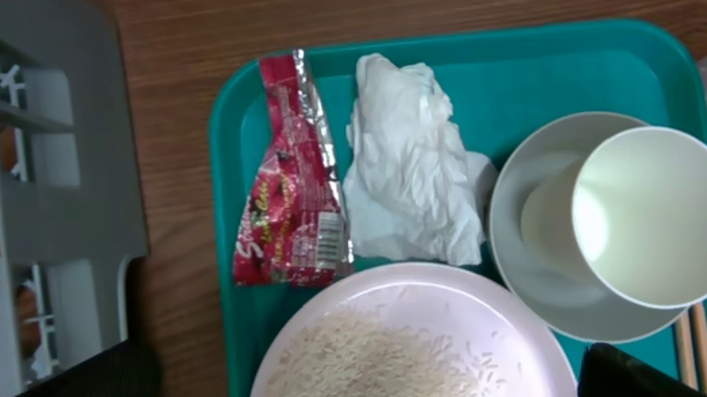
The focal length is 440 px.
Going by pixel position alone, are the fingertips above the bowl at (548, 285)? No.
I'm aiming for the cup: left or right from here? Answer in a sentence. Compared with the jaws, the cup is off to the right.
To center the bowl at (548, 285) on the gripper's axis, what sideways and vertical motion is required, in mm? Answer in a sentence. Aligning the claw with the bowl at (548, 285) in the gripper frame takes 102 millimetres to the right and 81 millimetres down.
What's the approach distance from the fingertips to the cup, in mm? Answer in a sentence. Along the gripper's pointing direction, the cup lies ahead of the fingertips by 126 millimetres.
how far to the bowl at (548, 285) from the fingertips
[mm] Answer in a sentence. The distance from the fingertips to the bowl is 188 millimetres.
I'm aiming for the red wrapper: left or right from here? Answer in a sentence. With respect to the fingers, the red wrapper is located on the left.
